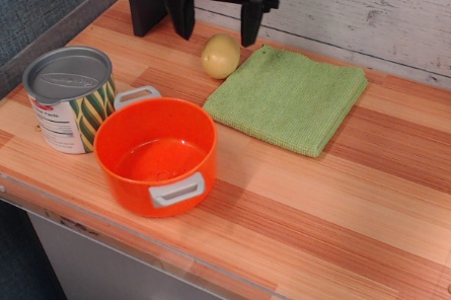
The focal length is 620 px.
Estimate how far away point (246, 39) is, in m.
0.502
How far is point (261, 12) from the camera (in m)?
0.479
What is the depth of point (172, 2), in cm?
48.3
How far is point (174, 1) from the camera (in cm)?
48.2
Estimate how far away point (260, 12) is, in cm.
47.8
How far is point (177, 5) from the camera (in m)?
0.485
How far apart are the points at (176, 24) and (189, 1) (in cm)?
2.2
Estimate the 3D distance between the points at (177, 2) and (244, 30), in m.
0.057
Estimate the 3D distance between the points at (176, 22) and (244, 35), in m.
0.056
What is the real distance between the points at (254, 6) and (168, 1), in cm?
6.9
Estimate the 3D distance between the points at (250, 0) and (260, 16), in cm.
1.7
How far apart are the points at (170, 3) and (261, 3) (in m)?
0.073
